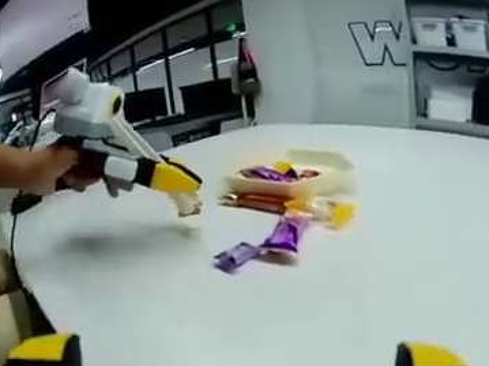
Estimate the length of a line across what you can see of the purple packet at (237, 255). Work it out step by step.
True size ≈ 4.2 cm
Edge pixels: (216, 267), (256, 246)
Size in pixels = sqrt((256 - 216)^2 + (267 - 246)^2) = 45 px
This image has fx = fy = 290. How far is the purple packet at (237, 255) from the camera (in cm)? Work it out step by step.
Distance = focal length * true size / size in pixels = 290 * 4.2 / 45 = 27.1 cm
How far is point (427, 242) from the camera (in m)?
0.242
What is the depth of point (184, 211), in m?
0.306
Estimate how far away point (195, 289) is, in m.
0.234
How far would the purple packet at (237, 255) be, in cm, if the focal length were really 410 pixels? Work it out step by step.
Distance = focal length * true size / size in pixels = 410 * 4.2 / 45 = 38.3 cm
